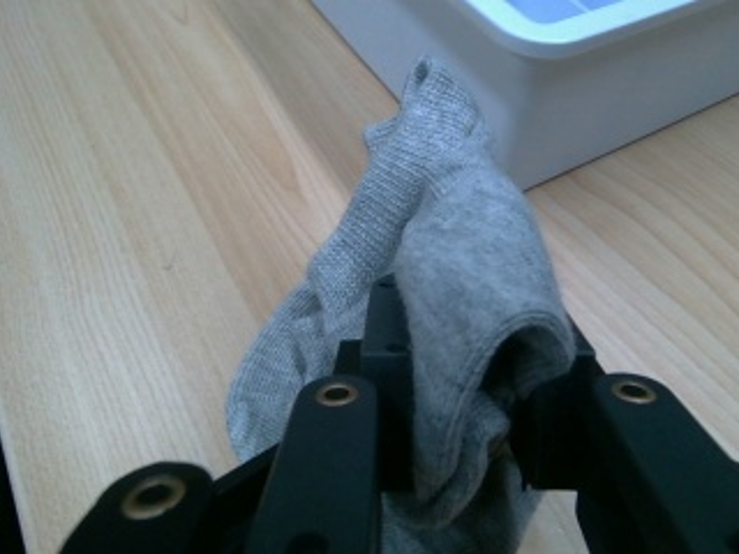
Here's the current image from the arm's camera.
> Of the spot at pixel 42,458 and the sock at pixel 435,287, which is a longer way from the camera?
My answer is the spot at pixel 42,458.
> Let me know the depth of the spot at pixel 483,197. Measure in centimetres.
Estimated at 8.8 cm.
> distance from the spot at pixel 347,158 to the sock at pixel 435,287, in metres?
It comes to 0.159 m.
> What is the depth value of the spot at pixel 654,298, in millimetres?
Looks like 181 mm.
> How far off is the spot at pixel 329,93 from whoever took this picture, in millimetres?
About 248 mm.
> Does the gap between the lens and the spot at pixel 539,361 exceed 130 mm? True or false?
false
